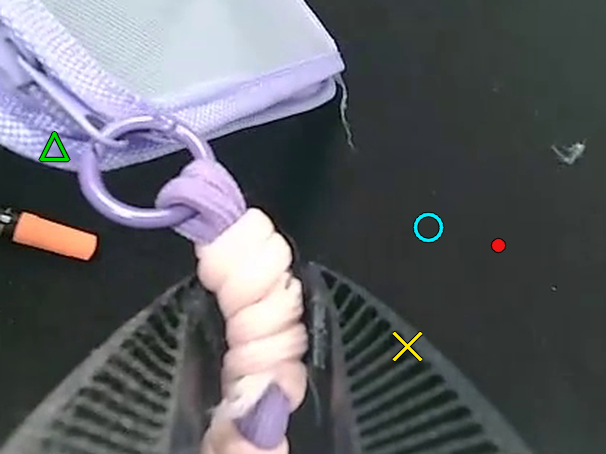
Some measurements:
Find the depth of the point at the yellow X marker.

10.5 cm

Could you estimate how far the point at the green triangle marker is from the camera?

13.7 cm

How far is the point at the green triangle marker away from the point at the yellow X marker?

8.3 cm

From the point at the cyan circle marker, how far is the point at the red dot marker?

3.7 cm

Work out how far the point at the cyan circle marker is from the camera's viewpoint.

29.5 cm

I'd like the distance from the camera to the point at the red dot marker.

30.6 cm

